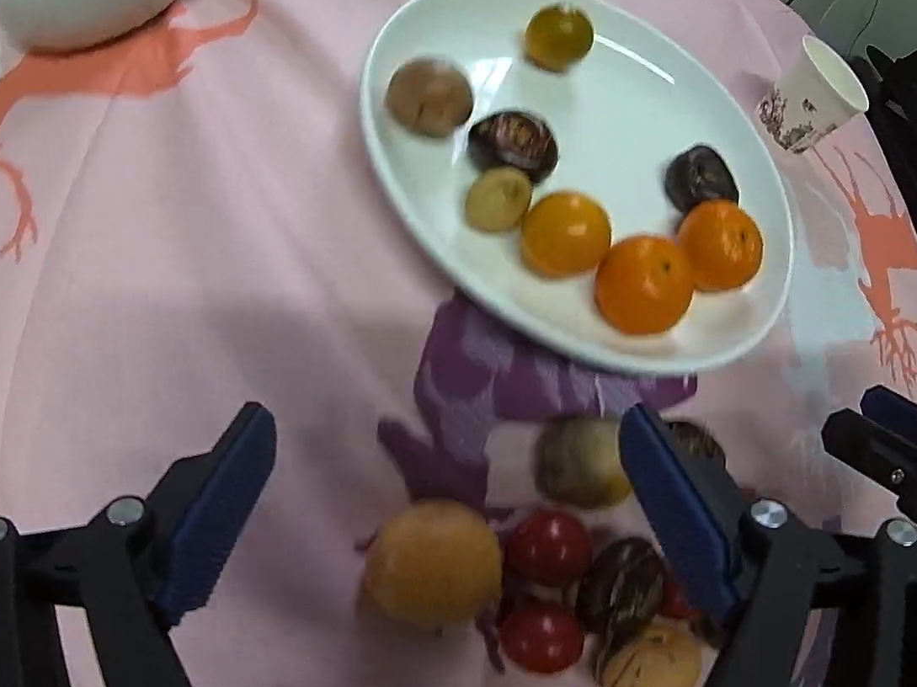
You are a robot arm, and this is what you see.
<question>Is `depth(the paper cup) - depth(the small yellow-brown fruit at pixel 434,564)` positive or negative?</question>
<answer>Positive</answer>
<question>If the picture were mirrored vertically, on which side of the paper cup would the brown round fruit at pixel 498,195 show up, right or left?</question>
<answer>Left</answer>
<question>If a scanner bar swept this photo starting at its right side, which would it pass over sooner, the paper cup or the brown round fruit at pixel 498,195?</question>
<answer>The paper cup</answer>
